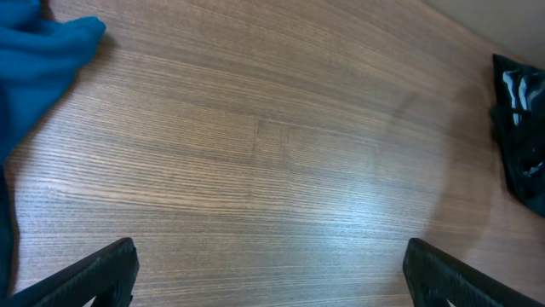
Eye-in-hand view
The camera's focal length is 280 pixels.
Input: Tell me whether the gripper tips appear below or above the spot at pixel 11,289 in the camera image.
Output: above
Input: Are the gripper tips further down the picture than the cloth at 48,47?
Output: yes
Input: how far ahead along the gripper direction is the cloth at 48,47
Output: 13.5 cm
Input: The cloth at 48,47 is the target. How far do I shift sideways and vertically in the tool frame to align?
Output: 15.8 cm to the left, then 5.5 cm up
